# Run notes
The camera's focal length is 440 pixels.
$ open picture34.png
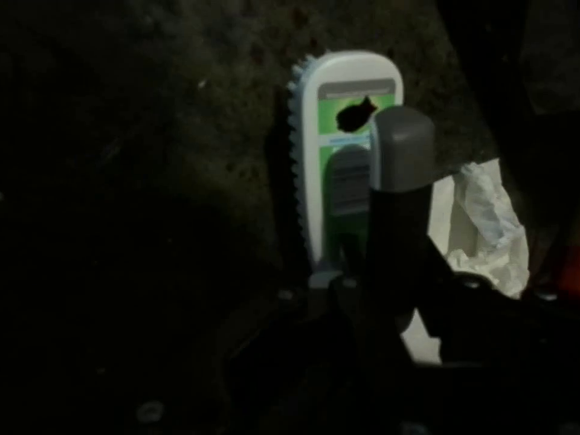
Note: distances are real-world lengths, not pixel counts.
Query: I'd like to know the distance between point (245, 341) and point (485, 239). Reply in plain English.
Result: I'd say 21.3 cm.
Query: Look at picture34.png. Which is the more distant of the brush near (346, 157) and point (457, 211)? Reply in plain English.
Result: Point (457, 211) is further.
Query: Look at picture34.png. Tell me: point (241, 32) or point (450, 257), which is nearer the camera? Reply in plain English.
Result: Point (241, 32), by the look of it.
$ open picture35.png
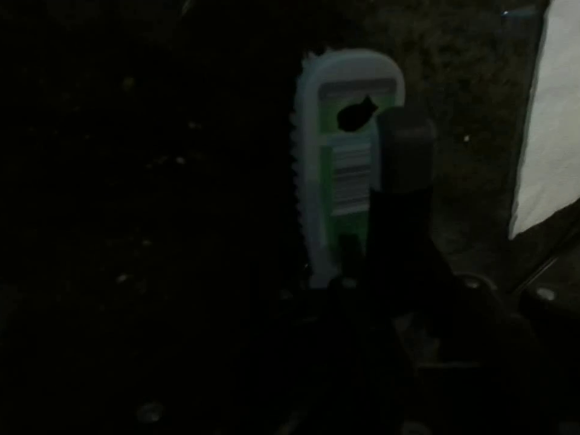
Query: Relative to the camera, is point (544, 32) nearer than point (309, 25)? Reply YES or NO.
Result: NO
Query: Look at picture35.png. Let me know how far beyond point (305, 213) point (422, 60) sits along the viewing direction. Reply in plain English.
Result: 3.6 cm, approximately.
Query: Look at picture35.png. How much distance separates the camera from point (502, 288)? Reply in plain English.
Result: Estimated at 34.3 cm.
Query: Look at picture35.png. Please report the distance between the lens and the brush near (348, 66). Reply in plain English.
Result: I'd estimate 14.7 cm.
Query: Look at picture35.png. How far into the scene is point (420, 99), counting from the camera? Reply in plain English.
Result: Somewhere near 20.8 cm.
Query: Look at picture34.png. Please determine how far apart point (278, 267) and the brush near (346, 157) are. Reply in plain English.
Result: Around 7.2 cm, point to point.
